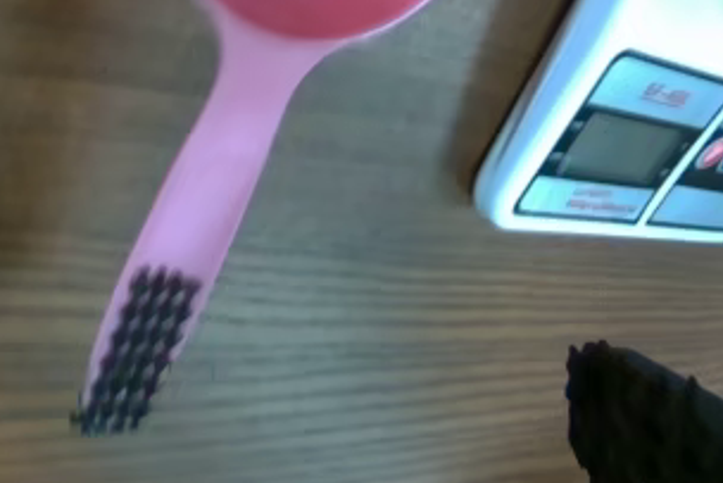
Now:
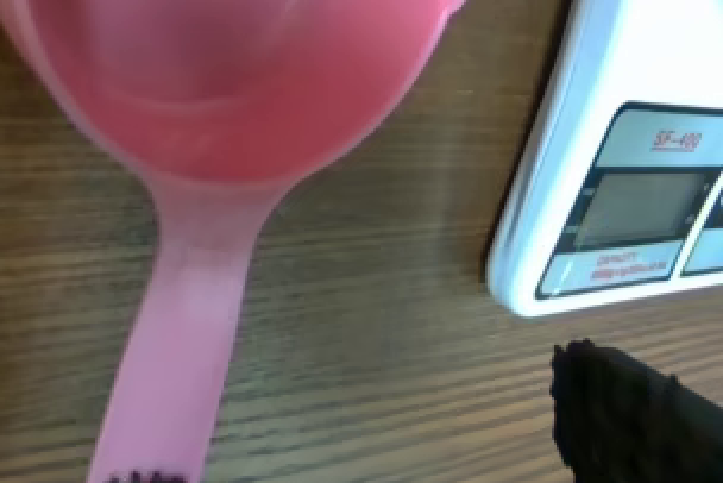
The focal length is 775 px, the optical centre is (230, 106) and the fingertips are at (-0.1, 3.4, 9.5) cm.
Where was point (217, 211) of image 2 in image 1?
[267, 54]
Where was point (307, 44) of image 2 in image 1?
out of view
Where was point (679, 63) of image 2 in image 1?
[682, 24]
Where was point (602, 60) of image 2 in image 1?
[613, 9]
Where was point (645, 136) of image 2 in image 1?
[637, 85]
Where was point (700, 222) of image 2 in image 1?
[673, 177]
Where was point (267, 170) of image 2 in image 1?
[313, 31]
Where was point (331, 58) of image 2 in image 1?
out of view
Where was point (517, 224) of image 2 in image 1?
[509, 143]
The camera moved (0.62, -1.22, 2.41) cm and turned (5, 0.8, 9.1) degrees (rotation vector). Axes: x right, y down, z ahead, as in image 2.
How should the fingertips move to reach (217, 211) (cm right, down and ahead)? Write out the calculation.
Same point in image 1: (267, 54)
Lens distortion: small
Without the rotation = (267, 54) rotated by (-5, -0.8, -9.1) degrees = (253, 117)
Parallax in y = 117 - 211 = -94 px
Pixels from centre = 117 - 106 = 11 px
Depth = (focal length * move down - pixels from centre * move ahead) / parallax = (775 * (-1.22) - 11 * 2.41) / (-94) = (-945.5 - 26.51) / (-94) = -972.01 / (-94) = 10.3 cm
Right of the camera = (x - centre x) * depth / focal length = (217 - 230) * 10.3 / 775 = -0.2 cm
Down from the camera = (y - centre y) * depth / focal length = (211 - 106) * 10.3 / 775 = 1.4 cm
Offset = (right, down, depth) - fingertips = (-0.2, 1.4, 10.3) - (-0.1, 3.4, 9.5) = (-0.1, -2.0, 0.8) cm
Between the fingers? no
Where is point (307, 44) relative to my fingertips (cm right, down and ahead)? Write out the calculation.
Same point in image 1: out of view, so can't triangulate
Depth by eye ≈ 13.5 cm
Right of the camera = (x - centre x) * depth / focal length = (307 - 230) * 13.5 / 775 = 1.3 cm
Down from the camera = (y - centre y) * depth / focal length = (44 - 106) * 13.5 / 775 = -1.1 cm
Offset = (right, down, depth) - fingertips = (1.3, -1.1, 13.5) - (-0.1, 3.4, 9.5) = (1.4, -4.5, 4.0) cm
Between the fingers? no
